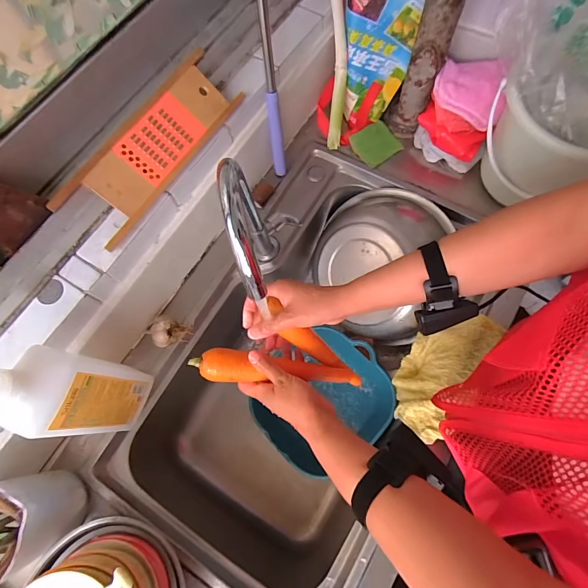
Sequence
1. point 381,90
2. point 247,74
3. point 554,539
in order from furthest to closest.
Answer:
1. point 381,90
2. point 247,74
3. point 554,539

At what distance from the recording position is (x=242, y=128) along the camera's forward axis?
610 mm

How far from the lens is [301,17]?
0.663 m

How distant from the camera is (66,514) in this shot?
51.0cm

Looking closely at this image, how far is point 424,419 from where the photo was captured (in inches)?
22.05

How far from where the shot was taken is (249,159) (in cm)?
100.4

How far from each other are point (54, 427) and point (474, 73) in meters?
0.841

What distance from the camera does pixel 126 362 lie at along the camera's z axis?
0.618m

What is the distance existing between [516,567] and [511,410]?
14.3 centimetres

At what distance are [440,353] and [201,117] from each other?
0.543 m

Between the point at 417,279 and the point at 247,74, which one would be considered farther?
the point at 247,74

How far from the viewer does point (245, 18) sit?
2.000 ft

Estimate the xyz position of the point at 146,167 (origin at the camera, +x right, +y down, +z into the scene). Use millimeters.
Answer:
(-213, -181, 511)

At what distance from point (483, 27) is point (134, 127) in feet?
2.059

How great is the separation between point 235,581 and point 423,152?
0.809 metres

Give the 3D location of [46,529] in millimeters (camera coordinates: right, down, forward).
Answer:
(-330, 314, 475)

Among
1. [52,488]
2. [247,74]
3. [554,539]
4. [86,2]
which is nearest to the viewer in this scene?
[554,539]

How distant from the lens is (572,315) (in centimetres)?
30.5

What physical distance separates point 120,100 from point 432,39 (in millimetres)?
500

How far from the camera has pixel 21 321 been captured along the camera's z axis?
479 mm

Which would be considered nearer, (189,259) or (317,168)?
(189,259)

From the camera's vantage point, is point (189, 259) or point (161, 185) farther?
point (189, 259)

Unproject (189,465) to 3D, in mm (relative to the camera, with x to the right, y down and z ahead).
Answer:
(-214, 353, 732)
